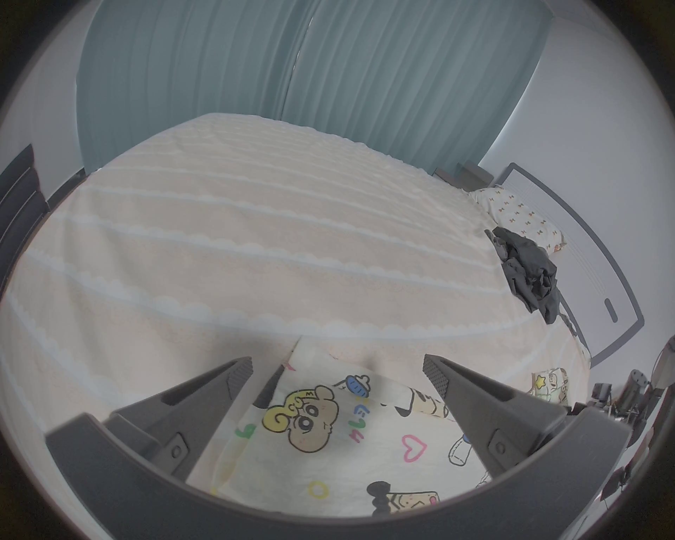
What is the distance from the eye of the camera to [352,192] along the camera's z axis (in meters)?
0.347

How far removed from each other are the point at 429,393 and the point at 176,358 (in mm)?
203

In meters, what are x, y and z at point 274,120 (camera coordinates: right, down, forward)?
(-0.292, -0.700, 0.680)

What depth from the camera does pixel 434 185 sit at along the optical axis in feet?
2.553

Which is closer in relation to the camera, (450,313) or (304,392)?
(304,392)

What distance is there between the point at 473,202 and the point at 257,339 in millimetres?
1318

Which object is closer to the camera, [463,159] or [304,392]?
[304,392]

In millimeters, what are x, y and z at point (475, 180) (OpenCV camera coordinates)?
(1169, -754, 1201)

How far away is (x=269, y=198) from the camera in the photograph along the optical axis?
0.243 meters

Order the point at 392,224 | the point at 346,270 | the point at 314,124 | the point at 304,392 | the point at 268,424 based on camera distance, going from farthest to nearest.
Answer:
the point at 314,124 → the point at 392,224 → the point at 346,270 → the point at 304,392 → the point at 268,424

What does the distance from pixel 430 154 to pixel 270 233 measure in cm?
155.9

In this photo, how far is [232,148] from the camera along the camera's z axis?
12.99 inches

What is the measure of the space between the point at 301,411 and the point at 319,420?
1.3 centimetres

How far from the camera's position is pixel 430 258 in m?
0.284

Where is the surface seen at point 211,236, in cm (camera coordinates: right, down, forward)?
(-13.2, -3.5, 16.7)

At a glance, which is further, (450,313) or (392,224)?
(392,224)

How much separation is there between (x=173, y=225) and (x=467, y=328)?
0.382 m

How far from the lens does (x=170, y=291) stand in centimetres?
11.7

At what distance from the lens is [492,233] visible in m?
0.525

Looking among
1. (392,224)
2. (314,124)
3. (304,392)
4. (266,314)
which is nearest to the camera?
(304,392)

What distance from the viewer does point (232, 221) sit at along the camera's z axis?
0.191 metres

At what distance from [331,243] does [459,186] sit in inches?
59.51

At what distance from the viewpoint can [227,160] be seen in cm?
28.8
